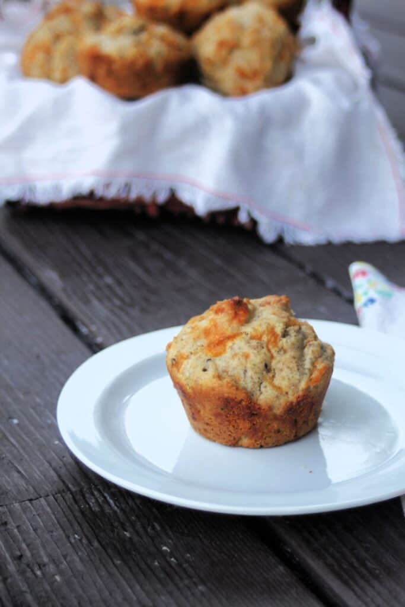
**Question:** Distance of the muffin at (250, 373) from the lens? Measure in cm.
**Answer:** Somewhere near 58.4 cm.

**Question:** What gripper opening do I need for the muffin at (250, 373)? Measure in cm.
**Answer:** My estimate is 7.1 cm.

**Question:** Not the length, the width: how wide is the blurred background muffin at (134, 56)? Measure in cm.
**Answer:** roughly 7.5 cm

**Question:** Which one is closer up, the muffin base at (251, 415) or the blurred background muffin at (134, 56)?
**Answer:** Pretty sure it's the muffin base.

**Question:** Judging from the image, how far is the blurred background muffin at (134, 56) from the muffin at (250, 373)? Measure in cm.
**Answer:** roughly 38.4 cm

